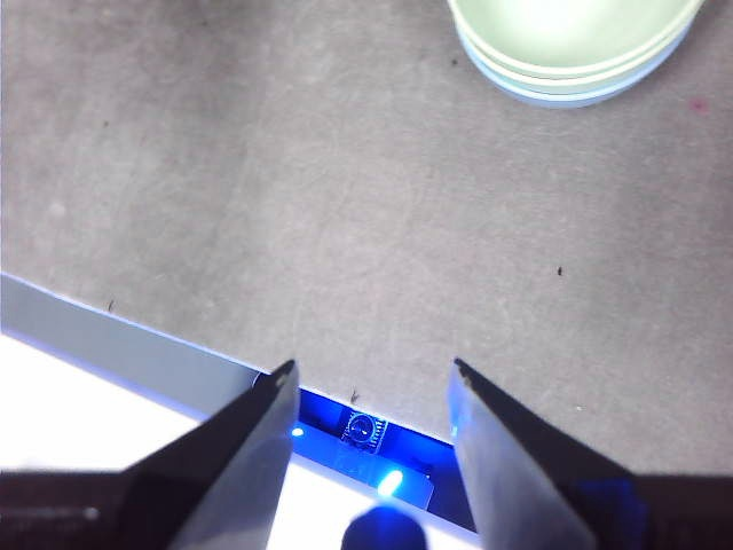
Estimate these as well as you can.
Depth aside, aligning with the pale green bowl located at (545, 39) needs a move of 0.117 m right and 0.093 m up.
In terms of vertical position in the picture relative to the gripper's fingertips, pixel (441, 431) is further down.
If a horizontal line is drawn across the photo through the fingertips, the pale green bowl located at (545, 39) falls above it.
